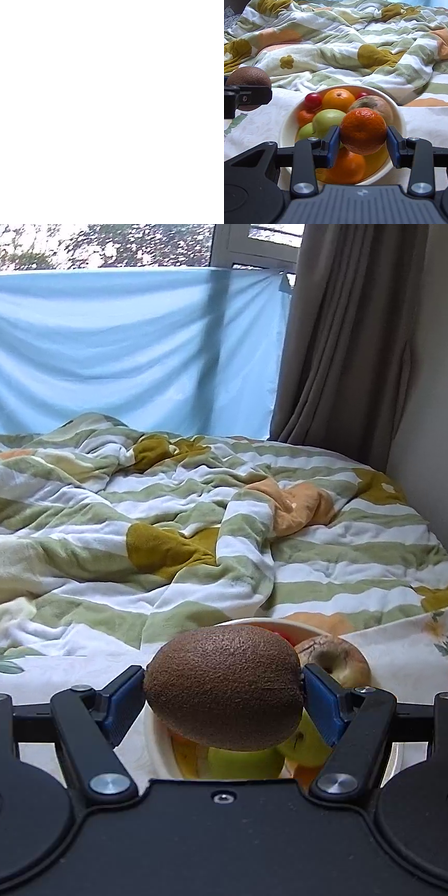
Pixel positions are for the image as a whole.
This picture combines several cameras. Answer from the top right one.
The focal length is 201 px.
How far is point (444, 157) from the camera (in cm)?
8.6
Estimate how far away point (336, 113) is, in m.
0.25
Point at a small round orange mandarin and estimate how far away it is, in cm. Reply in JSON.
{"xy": [363, 130], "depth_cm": 12.2}
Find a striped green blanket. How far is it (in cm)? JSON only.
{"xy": [359, 52], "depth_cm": 74.7}
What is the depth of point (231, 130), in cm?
34.7
